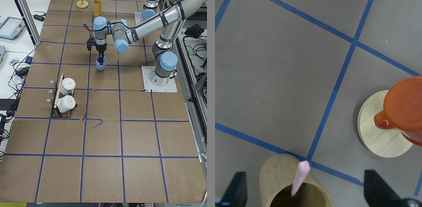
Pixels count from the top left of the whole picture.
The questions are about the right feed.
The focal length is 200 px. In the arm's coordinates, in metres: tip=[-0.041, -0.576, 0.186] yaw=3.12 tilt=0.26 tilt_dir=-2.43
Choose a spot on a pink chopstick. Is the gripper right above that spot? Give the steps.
Pink chopstick: pixel (298, 178)
Spot straight below the gripper: (303, 176)
Gap right in the image ≈ -0.003 m
Gap up in the image ≈ -0.003 m
Image right, in the arm's axes = (cos(yaw), sin(yaw)) = (cos(3.12), sin(3.12)) = (-1.000, 0.022)
Image up, in the arm's axes = (-sin(yaw), cos(yaw)) = (-0.022, -1.000)
Move = gap right × image right + gap up × image up = -0.003 × (-1.000, 0.022) + (-0.003) × (-0.022, -1.000) = (0.003, 0.003) m
New position = tip + move = (-0.041, -0.576) + (0.003, 0.003) = (-0.038, -0.573) m
Distance to move = √(0.003² + 0.003²) = 0.004 m
Lined up (within 0.02 m)? 0.004 < 0.02, so yes
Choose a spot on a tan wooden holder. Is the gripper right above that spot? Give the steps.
Tan wooden holder: pixel (273, 177)
Spot straight below the gripper: (303, 176)
Gap right in the image ≈ -0.012 m
Gap up in the image ≈ -0.028 m
Image right, in the arm's axes = (cos(yaw), sin(yaw)) = (cos(3.12), sin(3.12)) = (-1.000, 0.022)
Image up, in the arm's axes = (-sin(yaw), cos(yaw)) = (-0.022, -1.000)
Move = gap right × image right + gap up × image up = -0.012 × (-1.000, 0.022) + (-0.028) × (-0.022, -1.000) = (0.013, 0.028) m
New position = tip + move = (-0.041, -0.576) + (0.013, 0.028) = (-0.028, -0.548) m
Distance to move = √(0.013² + 0.028²) = 0.031 m
Lined up (within 0.02 m)? 0.031 ≥ 0.02, so no
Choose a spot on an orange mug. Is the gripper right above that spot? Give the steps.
Orange mug: pixel (408, 103)
Spot straight below the gripper: (303, 176)
Gap right in the image ≈ 0.136 m
Gap up in the image ≈ 0.062 m
Image right, in the arm's axes = (cos(yaw), sin(yaw)) = (cos(3.12), sin(3.12)) = (-1.000, 0.022)
Image up, in the arm's axes = (-sin(yaw), cos(yaw)) = (-0.022, -1.000)
Move = gap right × image right + gap up × image up = 0.136 × (-1.000, 0.022) + 0.062 × (-0.022, -1.000) = (-0.137, -0.059) m
New position = tip + move = (-0.041, -0.576) + (-0.137, -0.059) = (-0.178, -0.635) m
Distance to move = √((-0.137)² + (-0.059)²) = 0.149 m
Lined up (within 0.02 m)? 0.149 ≥ 0.02, so no
